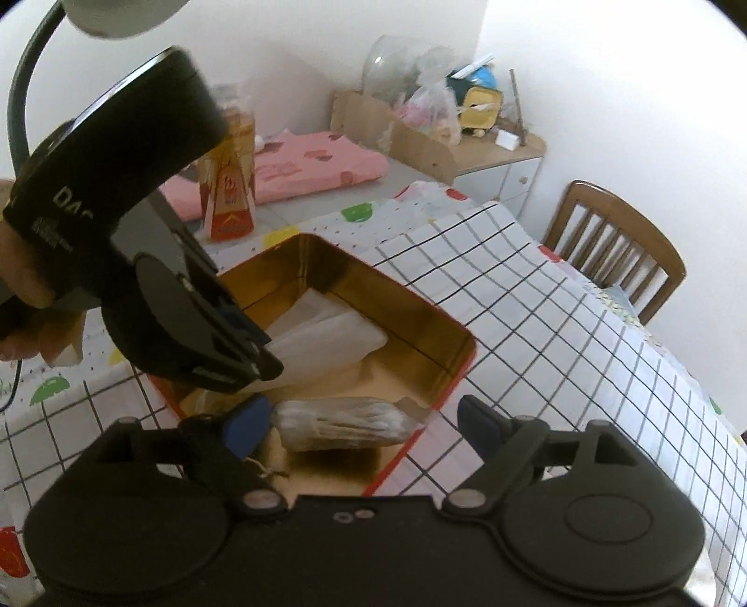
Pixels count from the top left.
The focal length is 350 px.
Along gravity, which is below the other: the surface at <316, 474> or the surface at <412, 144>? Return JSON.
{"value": "surface at <316, 474>"}
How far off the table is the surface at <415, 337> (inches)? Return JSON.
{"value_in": 0.9}
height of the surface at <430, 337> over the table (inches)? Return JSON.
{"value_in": 1.3}
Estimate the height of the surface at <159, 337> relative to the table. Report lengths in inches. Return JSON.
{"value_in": 5.9}
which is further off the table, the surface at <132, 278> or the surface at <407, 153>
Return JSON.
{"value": "surface at <132, 278>"}
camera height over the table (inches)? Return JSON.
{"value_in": 9.4}
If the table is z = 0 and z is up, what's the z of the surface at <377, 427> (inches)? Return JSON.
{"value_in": 2.5}
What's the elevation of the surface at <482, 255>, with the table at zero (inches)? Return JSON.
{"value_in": 0.0}
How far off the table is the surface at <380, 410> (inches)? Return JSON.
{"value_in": 2.5}
